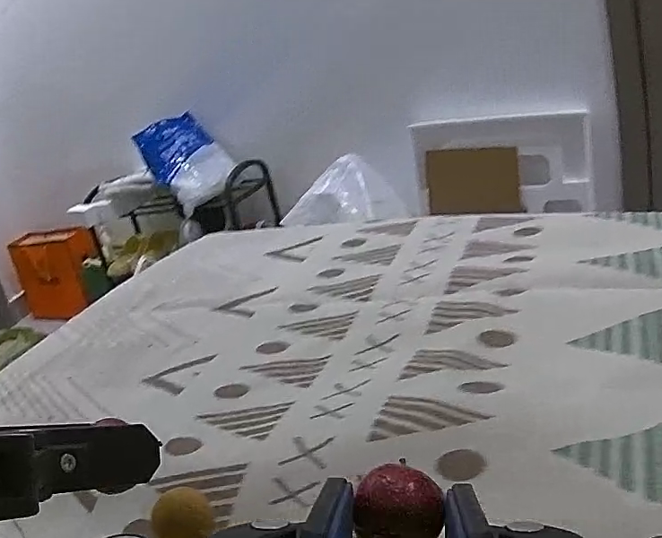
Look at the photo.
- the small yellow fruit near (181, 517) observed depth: 231 millimetres
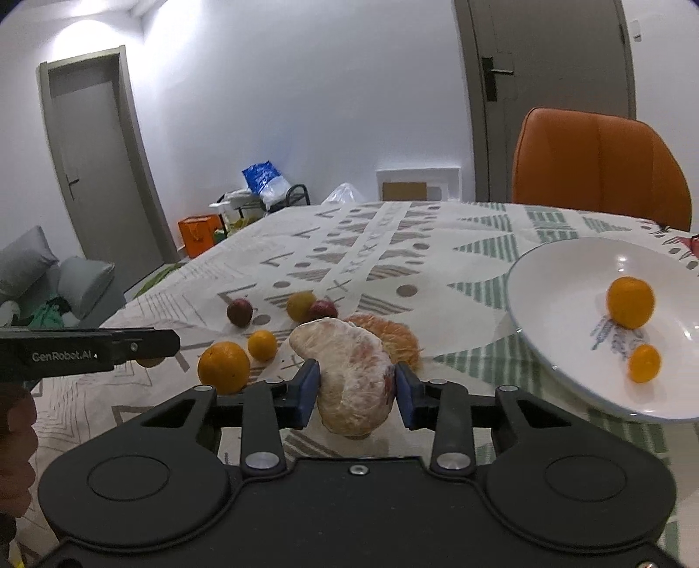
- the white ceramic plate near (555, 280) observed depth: 237 millimetres
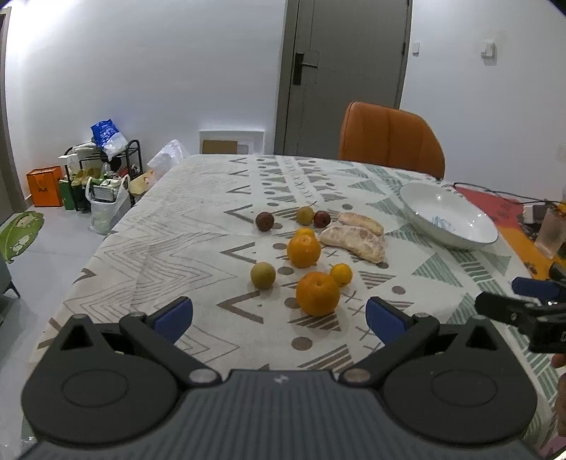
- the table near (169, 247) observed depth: 308 millimetres
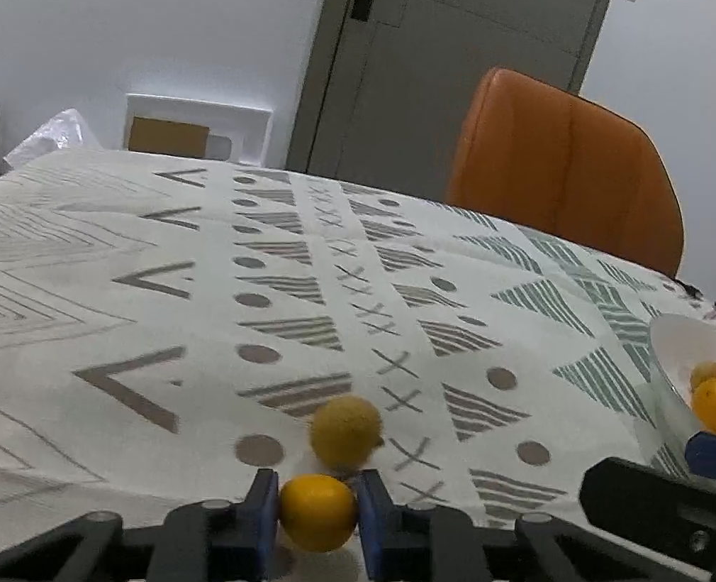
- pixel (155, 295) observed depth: 248 millimetres
